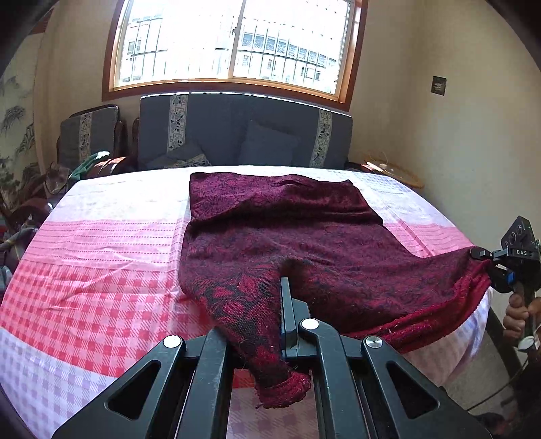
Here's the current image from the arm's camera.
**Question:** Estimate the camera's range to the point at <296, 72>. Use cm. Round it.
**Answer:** Estimated at 144 cm.

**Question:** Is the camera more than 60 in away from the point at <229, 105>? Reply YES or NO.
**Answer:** NO

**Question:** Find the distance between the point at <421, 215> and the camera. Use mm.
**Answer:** Maybe 579 mm.

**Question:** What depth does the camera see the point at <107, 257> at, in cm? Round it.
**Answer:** Roughly 26 cm.

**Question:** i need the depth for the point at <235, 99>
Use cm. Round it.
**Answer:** I'd estimate 115 cm.

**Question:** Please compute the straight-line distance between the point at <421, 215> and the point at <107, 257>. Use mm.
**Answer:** I'd say 847 mm.

